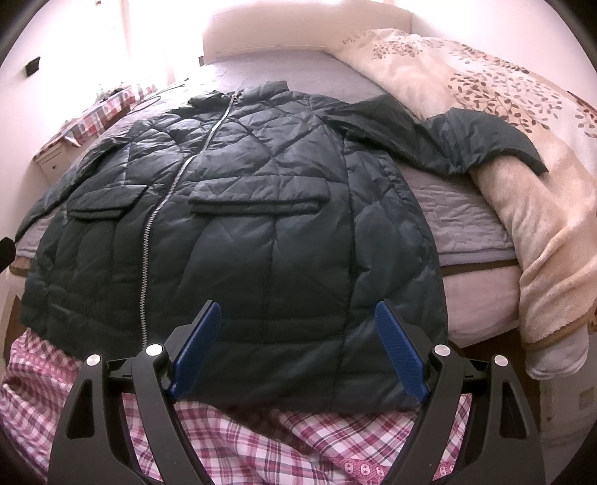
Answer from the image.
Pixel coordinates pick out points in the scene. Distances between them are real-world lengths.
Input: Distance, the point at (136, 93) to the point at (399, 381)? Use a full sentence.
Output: The 3D distance between the point at (136, 93) and the point at (399, 381) comes to 236.0 centimeters.
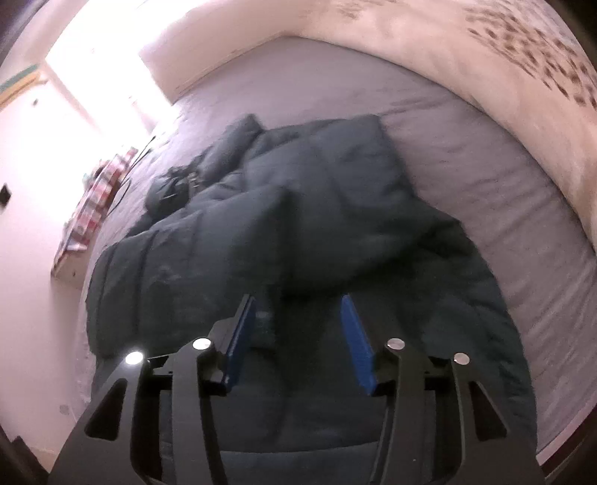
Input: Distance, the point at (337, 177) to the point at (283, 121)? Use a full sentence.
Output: The 3D distance between the point at (337, 177) and the point at (283, 121) comes to 25.5 centimeters.
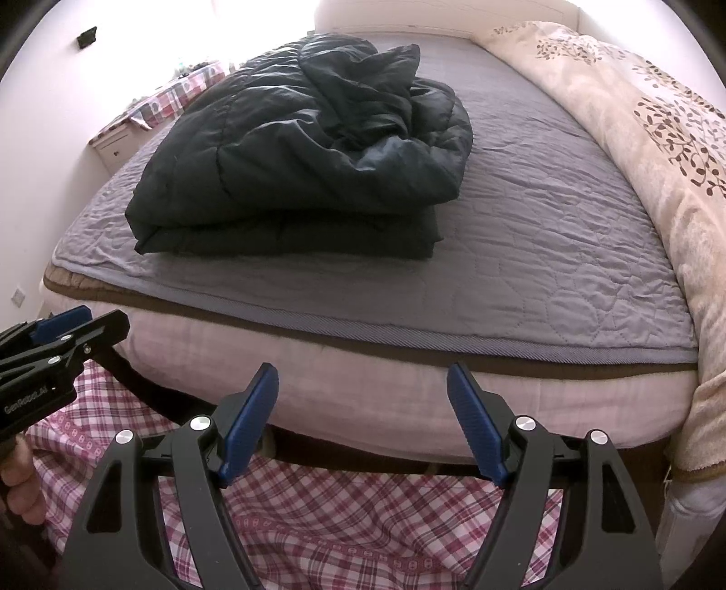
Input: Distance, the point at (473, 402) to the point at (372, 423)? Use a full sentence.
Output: The 3D distance between the point at (473, 402) and the point at (372, 423) comes to 9.2 centimeters.
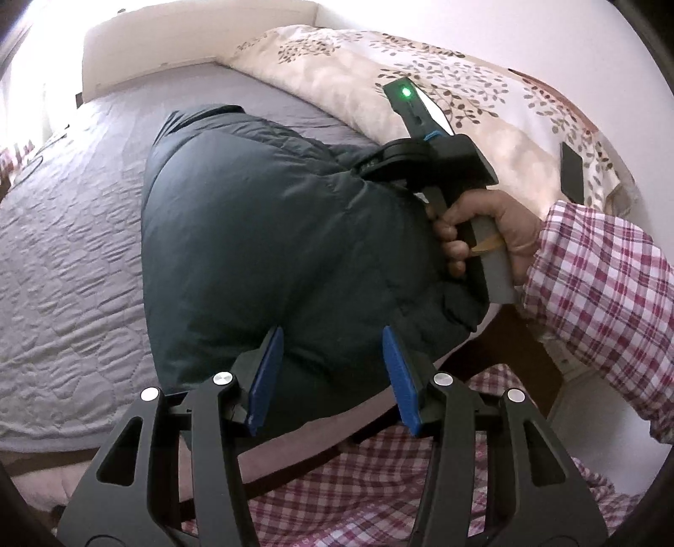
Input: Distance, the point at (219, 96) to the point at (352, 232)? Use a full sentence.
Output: The 3D distance between the point at (219, 96) and the point at (352, 232) comes to 77.9 centimeters.
